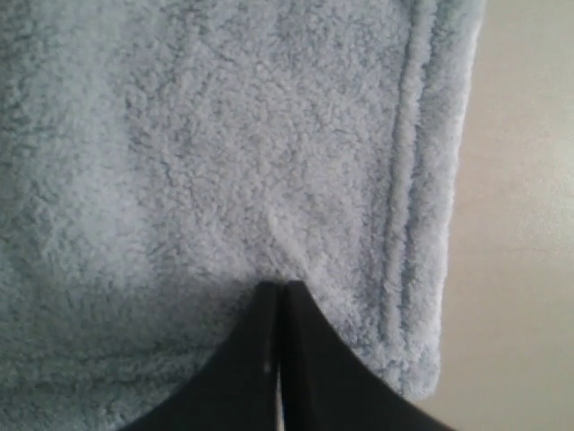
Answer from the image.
**Pixel (265, 343) and pixel (190, 213): which is further from the camera? Tell me briefly.**
For pixel (265, 343) versus pixel (190, 213), the deeper object is pixel (190, 213).

**How far off is pixel (510, 302) from whoever took this picture, in centimetres? Tell me briefly.**
From where the picture was taken, pixel (510, 302) is about 15.0 centimetres away.

**What is the depth value of pixel (419, 363), in centimetres? Tell me briefly.**
Pixel (419, 363) has a depth from the camera of 13.9 centimetres.

**distance from camera to pixel (209, 191), in centimetres? Tell me briefly.**
The range from the camera to pixel (209, 191) is 11.2 centimetres.

**How far is pixel (269, 212) from me, looking through this camera, in centimetres? Tell me briefly.**
Pixel (269, 212) is at a depth of 11.7 centimetres.

**Would pixel (152, 109) be more than 7 centimetres from the camera in this shot?**
Yes

